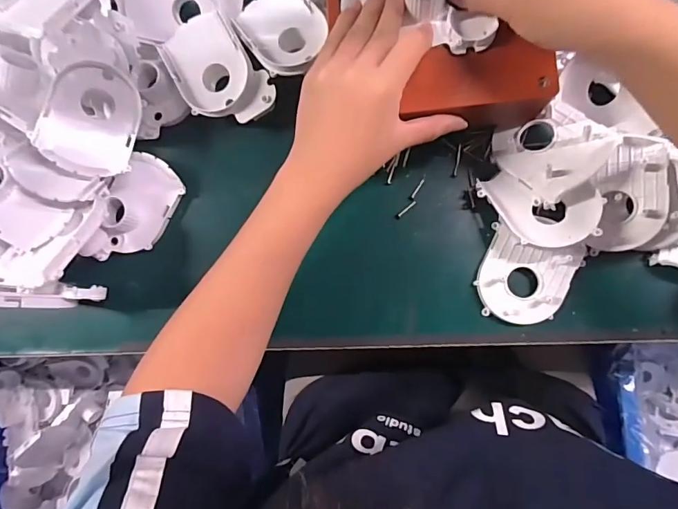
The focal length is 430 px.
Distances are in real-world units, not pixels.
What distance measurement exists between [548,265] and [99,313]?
0.385 m

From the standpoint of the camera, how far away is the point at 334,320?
0.347 m

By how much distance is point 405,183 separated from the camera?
1.188 ft

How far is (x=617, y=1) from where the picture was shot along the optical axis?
0.227 m

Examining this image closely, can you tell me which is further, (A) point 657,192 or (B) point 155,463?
(A) point 657,192

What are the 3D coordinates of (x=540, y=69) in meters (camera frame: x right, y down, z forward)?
(0.134, -0.123, 0.287)

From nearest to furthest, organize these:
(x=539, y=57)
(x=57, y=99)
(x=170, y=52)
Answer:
(x=539, y=57) → (x=57, y=99) → (x=170, y=52)

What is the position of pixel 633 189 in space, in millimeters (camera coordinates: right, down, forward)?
(213, -47, 312)

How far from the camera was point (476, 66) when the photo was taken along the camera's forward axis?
294mm

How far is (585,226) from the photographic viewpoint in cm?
30.6

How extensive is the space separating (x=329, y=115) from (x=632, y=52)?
17.0 cm

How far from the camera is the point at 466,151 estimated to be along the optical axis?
35.7 cm

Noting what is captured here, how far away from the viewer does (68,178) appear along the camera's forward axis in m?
0.338

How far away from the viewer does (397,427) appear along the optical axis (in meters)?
0.319

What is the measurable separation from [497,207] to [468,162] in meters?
0.050

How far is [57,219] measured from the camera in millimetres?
339

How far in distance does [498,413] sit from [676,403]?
1.934ft

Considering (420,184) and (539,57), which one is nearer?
(539,57)

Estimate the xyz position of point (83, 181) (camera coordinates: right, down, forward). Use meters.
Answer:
(-0.202, -0.058, 0.338)

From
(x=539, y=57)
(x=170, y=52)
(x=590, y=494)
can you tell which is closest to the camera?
(x=590, y=494)

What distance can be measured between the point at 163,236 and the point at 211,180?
65 millimetres

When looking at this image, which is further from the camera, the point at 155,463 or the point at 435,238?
the point at 435,238

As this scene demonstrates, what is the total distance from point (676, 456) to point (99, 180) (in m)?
0.884
